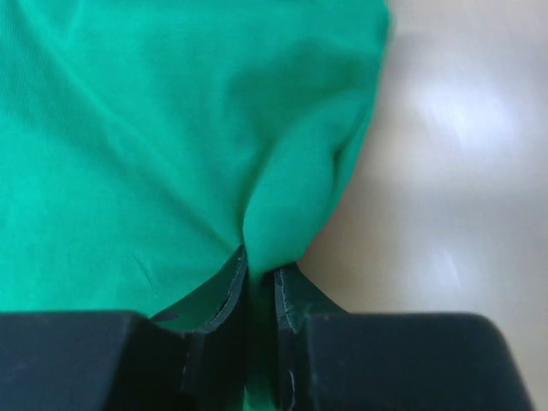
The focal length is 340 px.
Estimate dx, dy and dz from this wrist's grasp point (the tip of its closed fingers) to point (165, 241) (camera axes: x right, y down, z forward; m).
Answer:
(-0.043, -0.004, 0.000)

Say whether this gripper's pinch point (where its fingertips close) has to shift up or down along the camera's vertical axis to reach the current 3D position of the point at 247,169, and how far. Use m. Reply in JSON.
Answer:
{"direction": "up", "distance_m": 0.035}

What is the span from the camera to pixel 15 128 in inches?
6.20

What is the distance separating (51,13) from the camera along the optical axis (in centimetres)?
14.1

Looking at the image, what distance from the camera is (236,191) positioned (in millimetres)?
141

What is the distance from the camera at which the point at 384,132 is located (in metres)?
0.13

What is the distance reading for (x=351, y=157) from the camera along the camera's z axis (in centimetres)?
13.3

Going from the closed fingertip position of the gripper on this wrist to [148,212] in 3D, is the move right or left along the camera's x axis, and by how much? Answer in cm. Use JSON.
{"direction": "left", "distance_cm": 5.1}

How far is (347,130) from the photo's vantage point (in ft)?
0.42

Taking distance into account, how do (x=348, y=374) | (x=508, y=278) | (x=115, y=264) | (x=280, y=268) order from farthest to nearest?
(x=115, y=264) > (x=508, y=278) > (x=280, y=268) > (x=348, y=374)

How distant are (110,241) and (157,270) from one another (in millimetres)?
28

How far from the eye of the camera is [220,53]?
0.13 metres

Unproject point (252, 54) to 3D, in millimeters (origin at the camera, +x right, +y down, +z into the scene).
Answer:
(-9, -59, 130)

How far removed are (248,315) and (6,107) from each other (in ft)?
0.49

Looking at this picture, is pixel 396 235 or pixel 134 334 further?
pixel 396 235

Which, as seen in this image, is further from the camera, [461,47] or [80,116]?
[80,116]

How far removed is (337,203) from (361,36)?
6.4 cm

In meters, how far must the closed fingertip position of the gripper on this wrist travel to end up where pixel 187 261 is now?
0.03

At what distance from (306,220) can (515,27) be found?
96 mm

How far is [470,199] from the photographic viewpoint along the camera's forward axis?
0.425ft

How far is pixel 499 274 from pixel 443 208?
35mm

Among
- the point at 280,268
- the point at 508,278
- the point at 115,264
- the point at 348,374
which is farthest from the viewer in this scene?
the point at 115,264

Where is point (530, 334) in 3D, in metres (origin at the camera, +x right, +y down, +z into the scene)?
(0.104, 0.052, 0.137)

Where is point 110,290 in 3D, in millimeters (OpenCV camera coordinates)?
(-76, 38, 154)

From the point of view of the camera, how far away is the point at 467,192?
129mm

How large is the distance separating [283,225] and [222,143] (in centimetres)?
4.3

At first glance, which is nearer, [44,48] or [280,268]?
[280,268]
